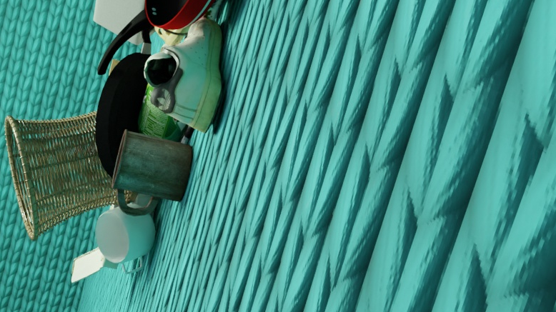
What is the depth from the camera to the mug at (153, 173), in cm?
98.1
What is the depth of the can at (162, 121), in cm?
104.9
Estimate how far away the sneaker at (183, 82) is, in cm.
91.4
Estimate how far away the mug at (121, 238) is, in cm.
114.4
